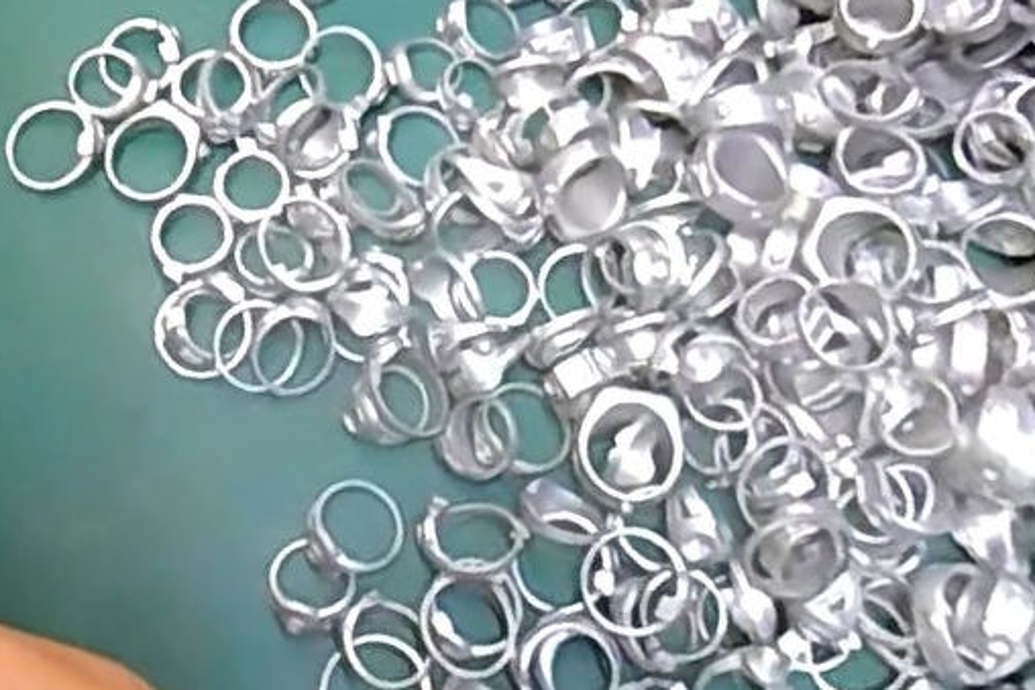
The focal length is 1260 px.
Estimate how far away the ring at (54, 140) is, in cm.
33.9
